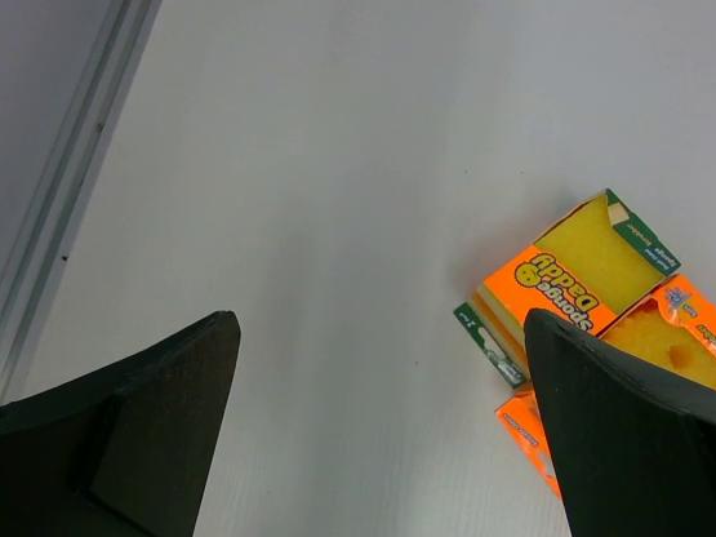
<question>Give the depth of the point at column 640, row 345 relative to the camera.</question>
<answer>31.7 cm</answer>
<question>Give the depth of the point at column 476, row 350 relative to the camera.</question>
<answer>35.7 cm</answer>
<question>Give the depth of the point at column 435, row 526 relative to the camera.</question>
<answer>32.8 cm</answer>
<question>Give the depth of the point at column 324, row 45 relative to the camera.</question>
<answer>43.0 cm</answer>
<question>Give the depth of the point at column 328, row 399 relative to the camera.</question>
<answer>35.2 cm</answer>
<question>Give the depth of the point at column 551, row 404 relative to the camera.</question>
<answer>12.7 cm</answer>
